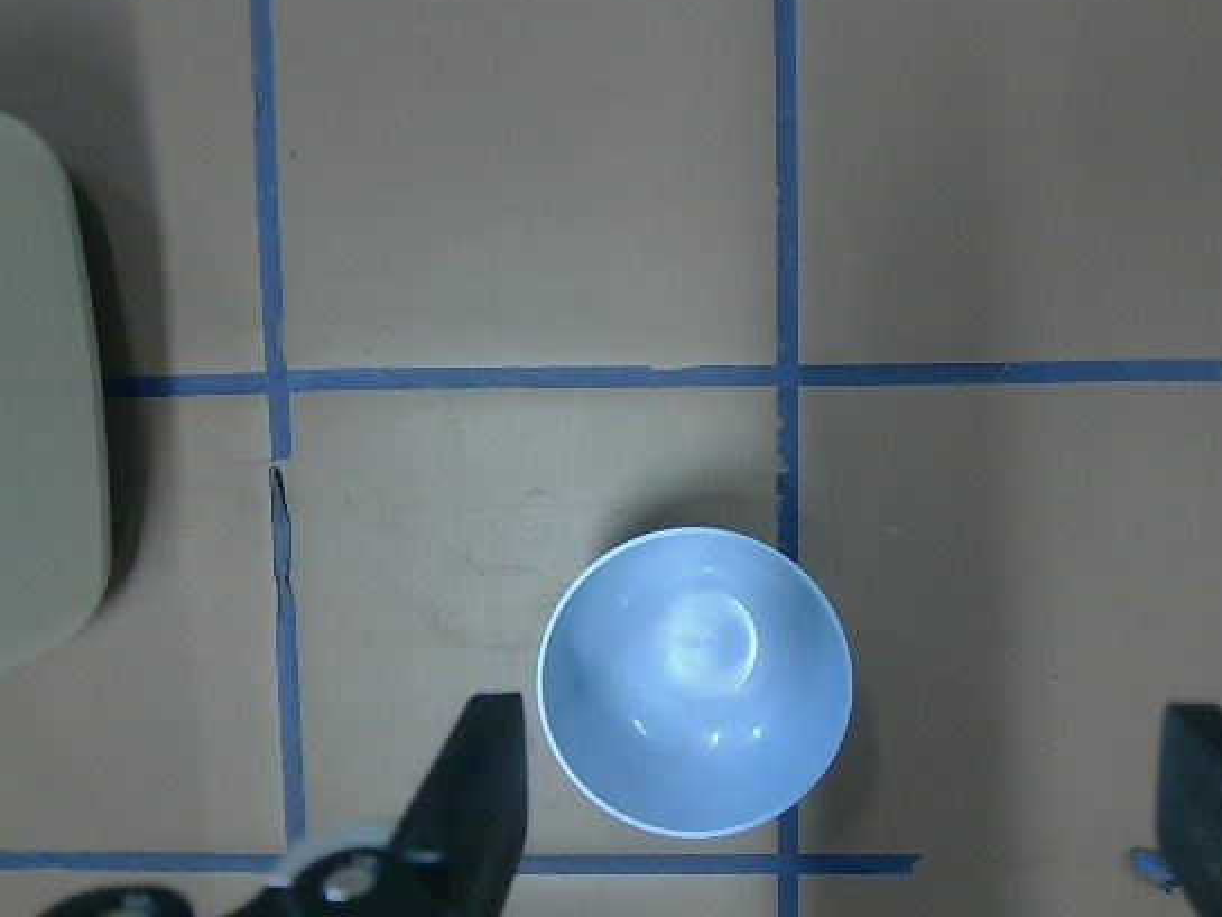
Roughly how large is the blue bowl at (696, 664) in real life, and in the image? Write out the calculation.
Actual span ~ 13.5 cm
Opposite edges: (539, 682), (850, 682)
Apparent span = 850 - 539 = 311 px
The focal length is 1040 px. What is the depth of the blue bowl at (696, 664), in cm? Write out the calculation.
Distance = focal length * actual span / apparent span = 1040 * 13.5 / 311 = 45.1 cm
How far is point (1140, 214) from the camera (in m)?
0.476
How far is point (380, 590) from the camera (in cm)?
50.3
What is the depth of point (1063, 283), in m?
0.480
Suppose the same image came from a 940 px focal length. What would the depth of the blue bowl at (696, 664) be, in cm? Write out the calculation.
Distance = focal length * actual span / apparent span = 940 * 13.5 / 311 = 40.8 cm
